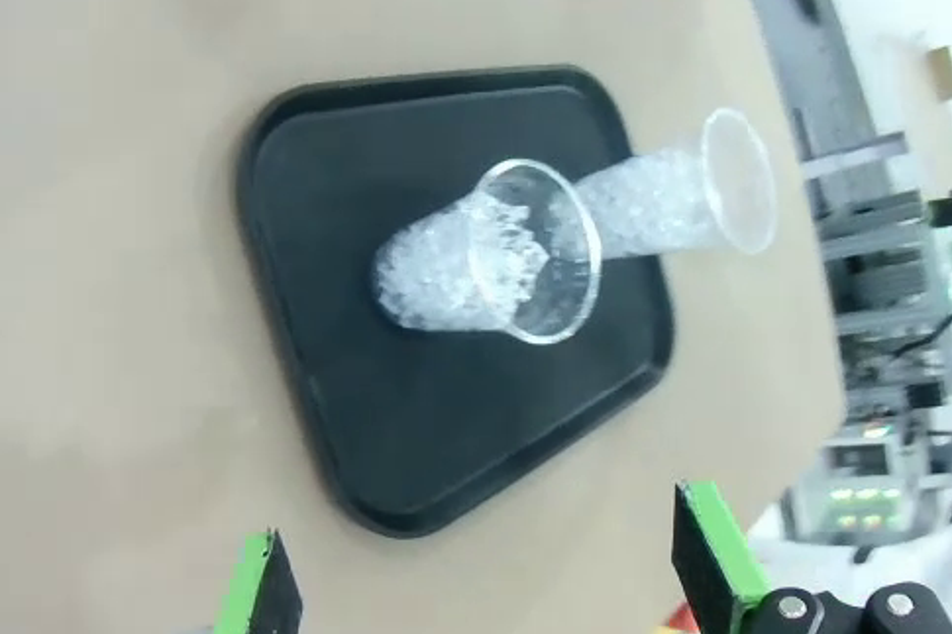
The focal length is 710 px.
0.3 meters: is the cup seen at (507, 260) wider than that?
no
